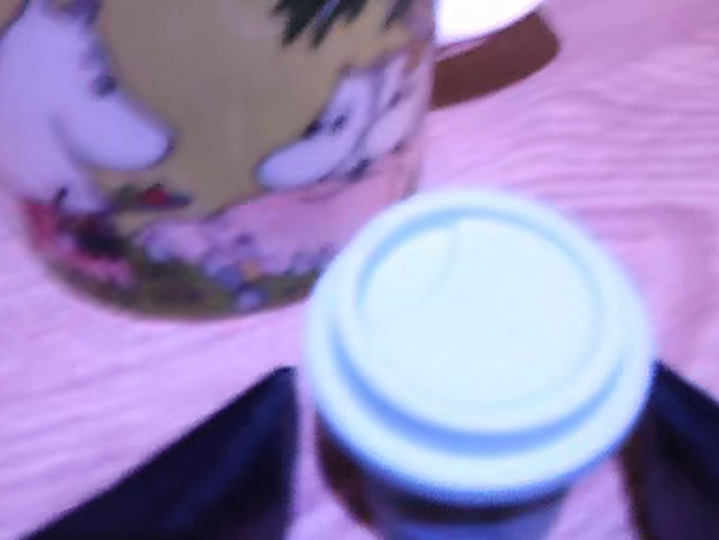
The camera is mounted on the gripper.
**Jaw opening for the upright blue-grey capsule? Reply in plain English.**
To grasp the upright blue-grey capsule, the gripper must open about 33 mm.

**I want to know how far the upright blue-grey capsule is from the camera. Reply in plain English.**
As far as I can tell, the upright blue-grey capsule is 96 mm from the camera.

